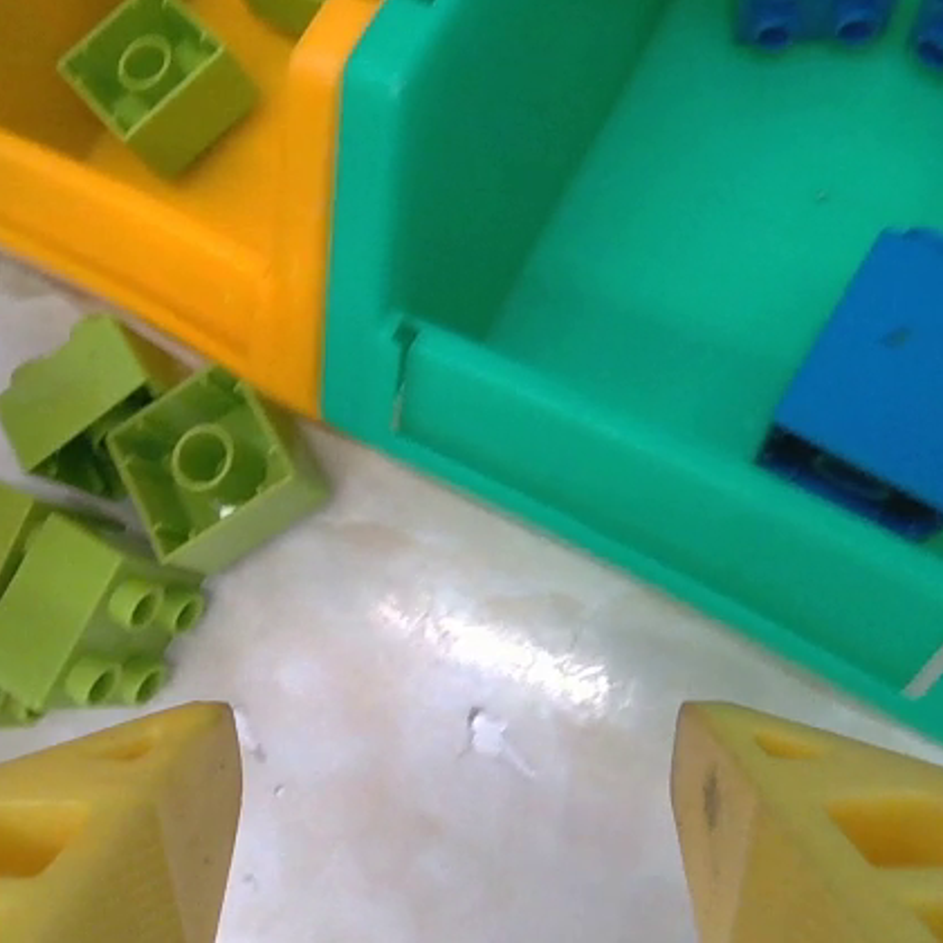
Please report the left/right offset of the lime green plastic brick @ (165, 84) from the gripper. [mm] Left: 66 mm
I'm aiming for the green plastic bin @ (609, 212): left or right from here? Right
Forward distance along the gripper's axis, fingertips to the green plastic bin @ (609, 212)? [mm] 119 mm
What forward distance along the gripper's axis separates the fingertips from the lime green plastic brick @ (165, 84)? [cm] 14.8 cm
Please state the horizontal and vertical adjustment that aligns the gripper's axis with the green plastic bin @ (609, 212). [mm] Right: 33 mm and up: 29 mm
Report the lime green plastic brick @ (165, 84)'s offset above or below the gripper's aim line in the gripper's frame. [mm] Up: 53 mm
